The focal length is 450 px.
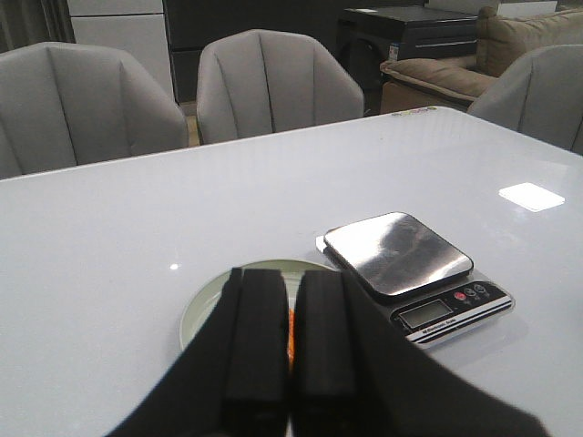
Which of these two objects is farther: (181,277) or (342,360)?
(181,277)

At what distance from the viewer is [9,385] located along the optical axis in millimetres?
415

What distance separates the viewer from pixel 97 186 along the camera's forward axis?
76.9cm

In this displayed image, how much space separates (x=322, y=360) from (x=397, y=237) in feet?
1.619

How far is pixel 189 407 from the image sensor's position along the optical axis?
2.64 inches

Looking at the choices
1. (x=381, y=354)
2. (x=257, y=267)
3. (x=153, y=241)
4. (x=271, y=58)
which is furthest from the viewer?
(x=271, y=58)

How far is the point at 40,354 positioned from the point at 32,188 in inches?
16.03

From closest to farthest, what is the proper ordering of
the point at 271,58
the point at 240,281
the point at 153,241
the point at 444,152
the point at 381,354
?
the point at 381,354
the point at 240,281
the point at 153,241
the point at 444,152
the point at 271,58

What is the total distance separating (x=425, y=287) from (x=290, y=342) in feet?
1.386

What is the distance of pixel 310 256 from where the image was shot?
23.11 inches

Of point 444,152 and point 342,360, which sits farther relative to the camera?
point 444,152

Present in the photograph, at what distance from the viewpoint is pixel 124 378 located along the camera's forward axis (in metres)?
0.423

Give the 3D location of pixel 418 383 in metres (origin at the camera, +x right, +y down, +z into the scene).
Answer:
(0.020, 0.029, 0.070)

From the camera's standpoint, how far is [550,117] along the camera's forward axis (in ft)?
3.655

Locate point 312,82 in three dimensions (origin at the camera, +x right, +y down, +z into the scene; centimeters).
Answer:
(5.9, -33.1, 127.7)

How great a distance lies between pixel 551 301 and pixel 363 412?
0.527 meters

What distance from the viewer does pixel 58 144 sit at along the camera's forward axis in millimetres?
1057

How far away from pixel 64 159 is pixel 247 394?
1.139 metres

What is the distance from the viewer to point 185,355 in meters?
0.080

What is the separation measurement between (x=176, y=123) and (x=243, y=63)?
0.938 ft

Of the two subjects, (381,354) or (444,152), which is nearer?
(381,354)

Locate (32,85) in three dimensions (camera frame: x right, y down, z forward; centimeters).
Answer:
(-58.2, -25.4, 100.9)

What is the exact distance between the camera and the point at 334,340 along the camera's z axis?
9.0 cm
